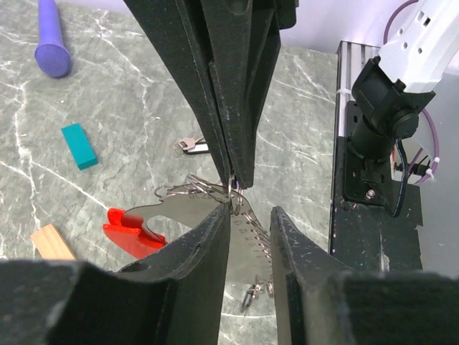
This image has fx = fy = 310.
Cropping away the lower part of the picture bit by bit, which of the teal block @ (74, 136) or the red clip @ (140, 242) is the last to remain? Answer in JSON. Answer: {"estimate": "the teal block"}
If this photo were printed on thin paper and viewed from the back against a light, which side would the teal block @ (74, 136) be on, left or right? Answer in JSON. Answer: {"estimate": "right"}
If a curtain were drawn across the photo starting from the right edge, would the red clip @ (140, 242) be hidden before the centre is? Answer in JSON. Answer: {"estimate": "no"}
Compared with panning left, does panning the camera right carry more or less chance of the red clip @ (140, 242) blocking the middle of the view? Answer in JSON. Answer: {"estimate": "less"}
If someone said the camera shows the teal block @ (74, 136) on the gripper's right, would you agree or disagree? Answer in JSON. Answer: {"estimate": "disagree"}
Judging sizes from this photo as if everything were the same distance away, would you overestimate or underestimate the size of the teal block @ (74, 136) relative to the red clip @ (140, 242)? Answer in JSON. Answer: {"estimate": "underestimate"}
